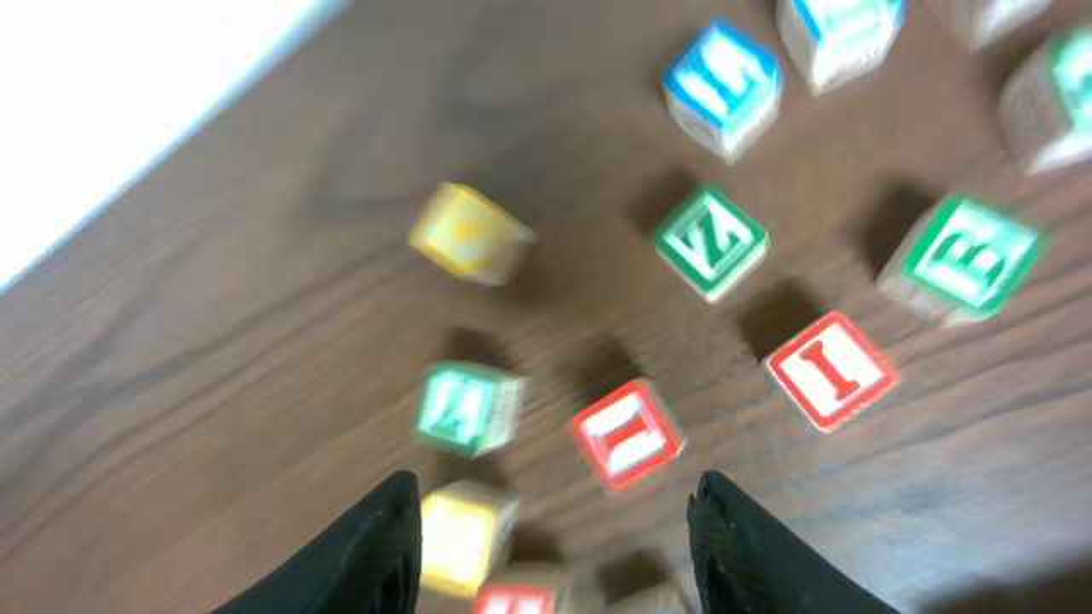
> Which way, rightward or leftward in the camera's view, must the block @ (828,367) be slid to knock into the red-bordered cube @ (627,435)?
leftward
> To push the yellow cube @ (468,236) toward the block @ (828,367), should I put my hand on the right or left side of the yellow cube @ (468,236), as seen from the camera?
left
